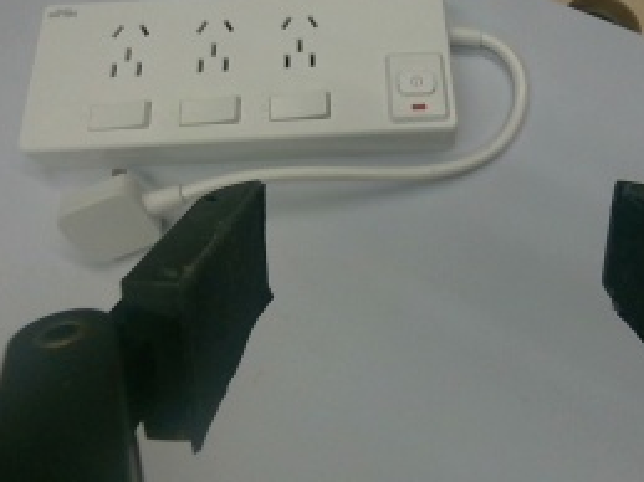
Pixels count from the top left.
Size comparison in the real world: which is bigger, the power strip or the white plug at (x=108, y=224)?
power strip
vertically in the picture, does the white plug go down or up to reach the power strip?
up
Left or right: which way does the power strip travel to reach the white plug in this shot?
left
